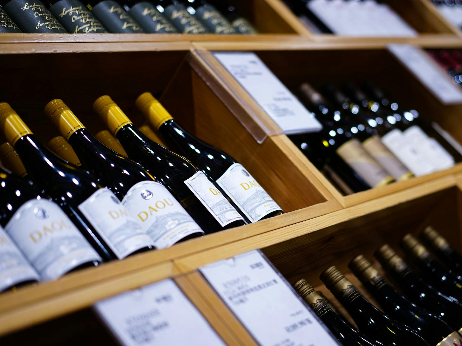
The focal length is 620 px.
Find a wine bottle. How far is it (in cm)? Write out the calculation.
Pixel: (111, 178)
Edge pixels: (58, 99), (147, 250)
Apparent size = √((147 − 58)² + (250 − 99)²) = 175 px
Real size ≈ 24.7 cm
Distance from the camera = focal length × real size / apparent size = 620 × 24.7 / 175 = 87.5 cm
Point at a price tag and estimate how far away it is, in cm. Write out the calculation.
Pixel: (269, 92)
Edge pixels: (216, 52), (317, 131)
Apparent size = √((317 − 216)² + (131 − 52)²) = 128 px
Real size ≈ 22.0 cm
Distance from the camera = focal length × real size / apparent size = 620 × 22.0 / 128 = 106.6 cm
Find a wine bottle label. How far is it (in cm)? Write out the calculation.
Pixel: (49, 239)
Edge pixels: (16, 211), (81, 264)
Apparent size = √((81 − 16)² + (264 − 211)²) = 84 px
Real size ≈ 9.7 cm
Distance from the camera = focal length × real size / apparent size = 620 × 9.7 / 84 = 71.6 cm
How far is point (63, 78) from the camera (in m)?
0.917
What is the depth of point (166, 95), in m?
1.076
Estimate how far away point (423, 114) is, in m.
1.470
